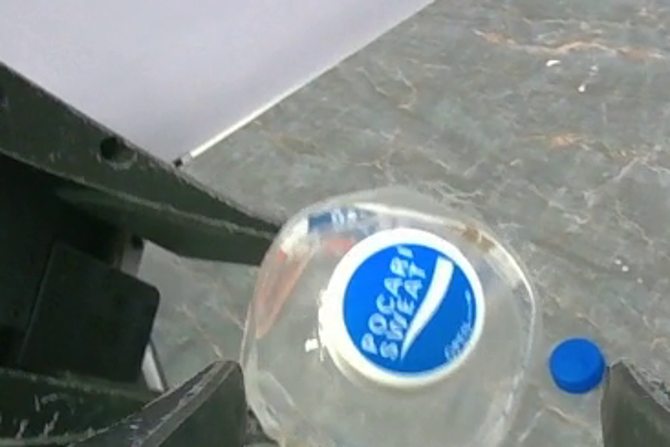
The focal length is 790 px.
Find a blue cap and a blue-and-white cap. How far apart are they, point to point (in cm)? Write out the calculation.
Blue cap: pixel (579, 365), depth ≈ 43.5 cm
Blue-and-white cap: pixel (399, 319), depth ≈ 14.1 cm
Offset in the image plane ≈ 9.4 cm
Depth offset = 43.5 − 14.1 = 29.4 cm
Straight-line distance = √(offset in the image plane² + depth offset²) = √(9.4² + 29.4²) = 30.9 cm
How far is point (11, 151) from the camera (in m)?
0.192
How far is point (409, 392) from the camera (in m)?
0.143
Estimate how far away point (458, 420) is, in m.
0.170
